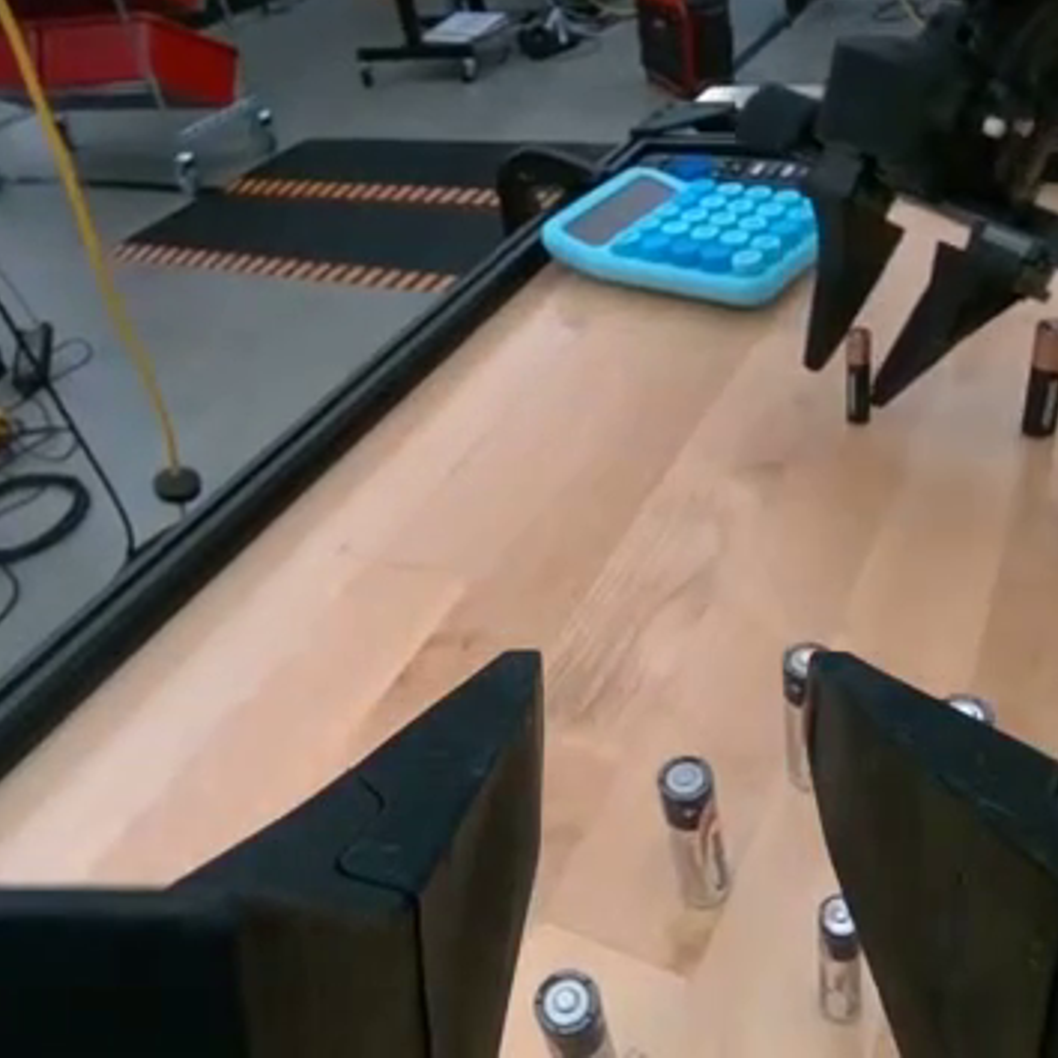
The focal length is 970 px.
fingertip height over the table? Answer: Around 0.17 meters
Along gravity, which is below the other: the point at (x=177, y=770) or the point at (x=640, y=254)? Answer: The point at (x=177, y=770)
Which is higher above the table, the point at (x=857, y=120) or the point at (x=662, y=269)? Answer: The point at (x=857, y=120)
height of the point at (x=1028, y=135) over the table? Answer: Around 0.12 meters
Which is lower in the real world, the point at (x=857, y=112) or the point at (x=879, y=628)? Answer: The point at (x=879, y=628)
